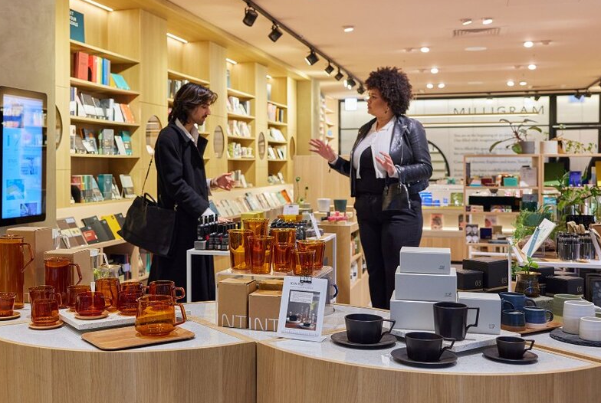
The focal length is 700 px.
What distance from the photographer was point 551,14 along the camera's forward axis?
306 inches

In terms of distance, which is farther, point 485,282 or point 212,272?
point 212,272

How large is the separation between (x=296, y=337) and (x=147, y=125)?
17.2 ft

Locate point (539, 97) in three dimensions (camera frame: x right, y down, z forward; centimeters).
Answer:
(562, -244, 1642)

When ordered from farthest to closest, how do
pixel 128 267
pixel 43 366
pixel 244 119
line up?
pixel 244 119 > pixel 128 267 > pixel 43 366

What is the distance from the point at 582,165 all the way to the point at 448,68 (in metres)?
4.42

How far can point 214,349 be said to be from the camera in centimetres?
210

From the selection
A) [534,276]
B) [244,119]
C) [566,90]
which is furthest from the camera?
[566,90]

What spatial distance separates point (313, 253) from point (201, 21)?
5.98m

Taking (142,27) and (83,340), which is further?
(142,27)

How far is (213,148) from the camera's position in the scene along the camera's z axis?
8811mm

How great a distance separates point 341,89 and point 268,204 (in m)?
5.58

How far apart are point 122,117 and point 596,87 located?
40.9 ft

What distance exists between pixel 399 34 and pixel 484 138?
28.6 ft

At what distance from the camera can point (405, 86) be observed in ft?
13.1

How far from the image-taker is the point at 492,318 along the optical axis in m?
2.16

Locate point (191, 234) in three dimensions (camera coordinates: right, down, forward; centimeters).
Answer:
(-62, 18, 393)

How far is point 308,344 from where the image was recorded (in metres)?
2.14

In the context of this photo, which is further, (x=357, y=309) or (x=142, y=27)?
(x=142, y=27)

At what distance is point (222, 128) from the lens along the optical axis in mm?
9054

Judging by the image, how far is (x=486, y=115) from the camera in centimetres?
1700

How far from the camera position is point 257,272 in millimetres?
2563

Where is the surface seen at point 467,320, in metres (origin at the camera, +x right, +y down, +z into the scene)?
(0.52, 0.37, 2.15)
